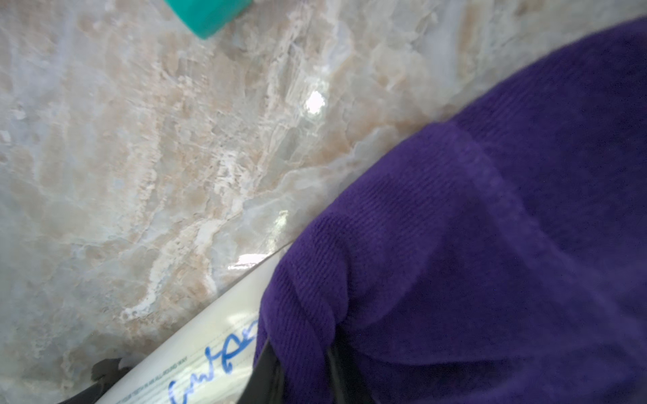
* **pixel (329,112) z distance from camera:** 0.086 meters
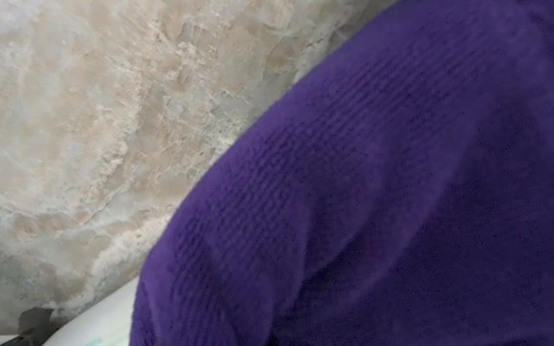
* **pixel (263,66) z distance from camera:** 0.119 meters
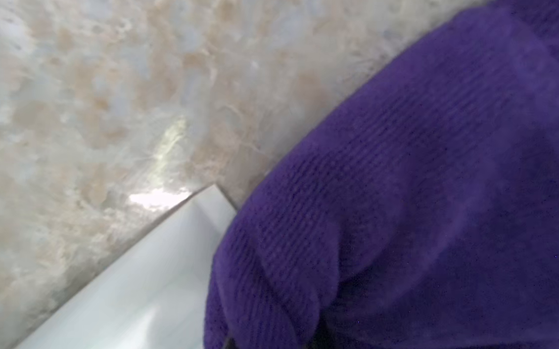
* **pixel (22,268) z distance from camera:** 0.110 meters
